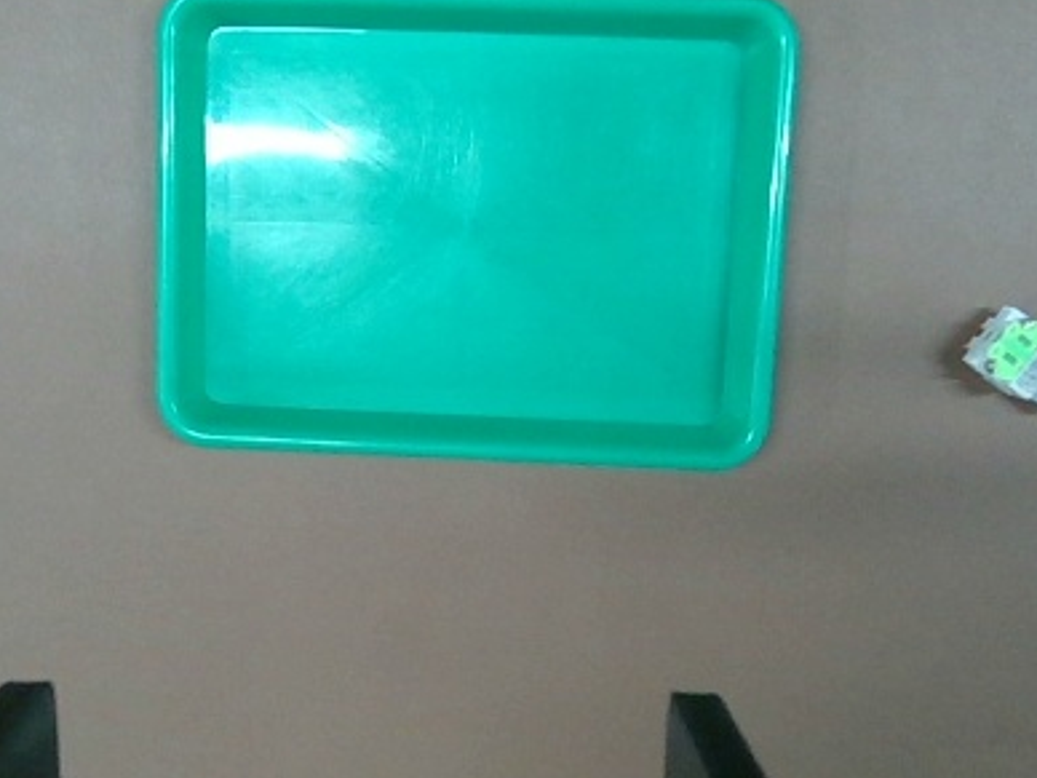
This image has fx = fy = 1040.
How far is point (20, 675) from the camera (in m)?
0.632
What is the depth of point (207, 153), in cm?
58.3
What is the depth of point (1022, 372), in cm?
55.1
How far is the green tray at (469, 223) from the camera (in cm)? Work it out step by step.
True span ~ 33.8 cm
Edges: (160, 216), (782, 232)
Span in the image = sqrt((782 - 160)**2 + (232 - 216)**2) = 622 px
Distance = focal length * true span / span in the image = 1040 * 33.8 / 622 = 56.5 cm
